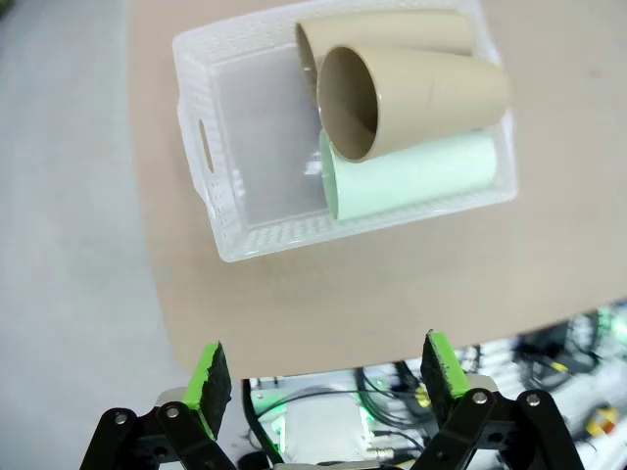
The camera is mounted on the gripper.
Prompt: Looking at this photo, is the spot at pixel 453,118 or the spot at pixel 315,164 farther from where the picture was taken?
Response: The spot at pixel 315,164

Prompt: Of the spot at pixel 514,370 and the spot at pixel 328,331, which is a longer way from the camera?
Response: The spot at pixel 514,370

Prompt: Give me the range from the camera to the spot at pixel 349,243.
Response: About 384 millimeters

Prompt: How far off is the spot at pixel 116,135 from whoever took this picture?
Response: About 1041 millimeters

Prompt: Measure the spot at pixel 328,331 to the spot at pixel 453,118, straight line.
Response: About 271 millimeters

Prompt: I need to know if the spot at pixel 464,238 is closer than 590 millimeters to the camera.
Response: Yes

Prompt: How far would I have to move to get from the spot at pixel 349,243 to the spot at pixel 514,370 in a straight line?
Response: About 496 millimeters

